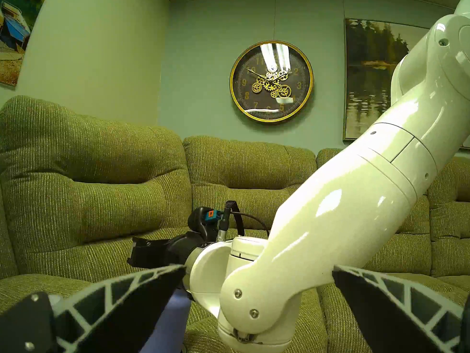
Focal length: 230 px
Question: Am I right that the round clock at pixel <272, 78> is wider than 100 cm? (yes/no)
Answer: no

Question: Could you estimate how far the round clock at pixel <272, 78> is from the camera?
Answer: 161.2 cm

